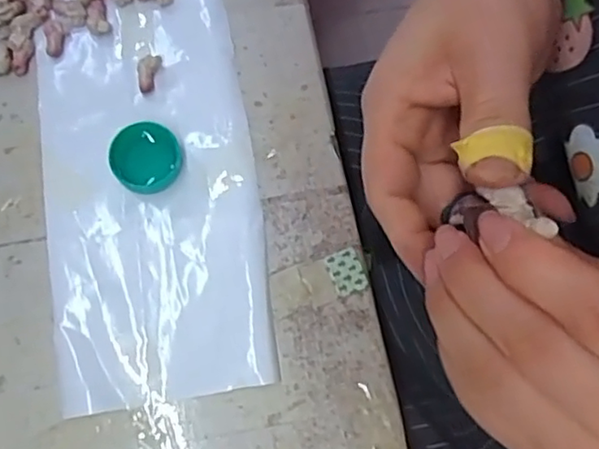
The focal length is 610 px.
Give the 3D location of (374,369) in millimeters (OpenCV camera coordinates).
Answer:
(31, 61, 271)

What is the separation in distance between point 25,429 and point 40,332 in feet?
0.13

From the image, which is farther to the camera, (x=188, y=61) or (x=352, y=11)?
(x=352, y=11)

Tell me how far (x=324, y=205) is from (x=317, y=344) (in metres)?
0.06

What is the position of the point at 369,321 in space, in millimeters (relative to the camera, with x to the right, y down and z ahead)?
(30, 42, 275)

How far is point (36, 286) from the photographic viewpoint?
26.5 cm

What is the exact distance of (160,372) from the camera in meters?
0.26

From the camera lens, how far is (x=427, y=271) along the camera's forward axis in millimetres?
224

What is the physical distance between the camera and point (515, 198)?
198mm

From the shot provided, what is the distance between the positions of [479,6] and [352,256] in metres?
0.12

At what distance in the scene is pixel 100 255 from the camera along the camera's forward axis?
0.27 meters

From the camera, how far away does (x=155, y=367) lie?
0.26 metres

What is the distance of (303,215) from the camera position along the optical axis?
0.927 feet

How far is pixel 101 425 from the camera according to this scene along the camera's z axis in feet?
0.84

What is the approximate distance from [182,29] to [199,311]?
0.14m

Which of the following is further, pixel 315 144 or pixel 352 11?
pixel 352 11

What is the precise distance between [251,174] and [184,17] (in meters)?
0.09

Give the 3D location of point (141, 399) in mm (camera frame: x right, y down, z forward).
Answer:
(-67, 74, 259)

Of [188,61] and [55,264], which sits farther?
[188,61]

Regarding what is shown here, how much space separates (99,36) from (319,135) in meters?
0.12

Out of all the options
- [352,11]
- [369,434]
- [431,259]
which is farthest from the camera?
[352,11]

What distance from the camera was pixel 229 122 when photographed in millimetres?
289

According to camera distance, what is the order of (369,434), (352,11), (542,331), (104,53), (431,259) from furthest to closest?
(352,11) > (104,53) > (369,434) > (431,259) > (542,331)
